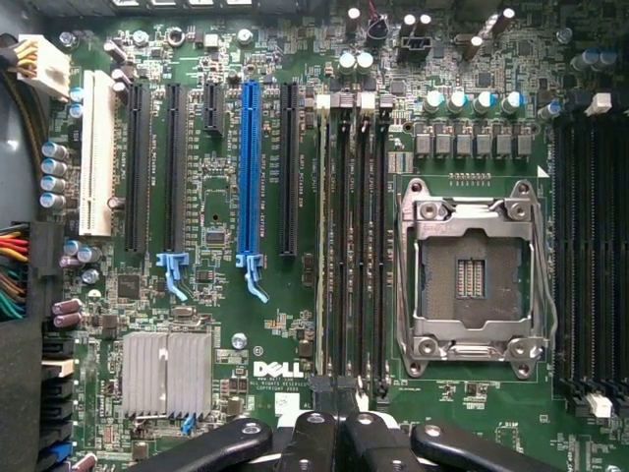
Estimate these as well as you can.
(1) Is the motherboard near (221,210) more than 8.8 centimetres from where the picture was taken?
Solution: Yes
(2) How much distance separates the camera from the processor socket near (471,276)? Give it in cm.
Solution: Close to 20.1 centimetres.
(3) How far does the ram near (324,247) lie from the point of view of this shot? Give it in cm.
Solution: Estimated at 20.5 centimetres.
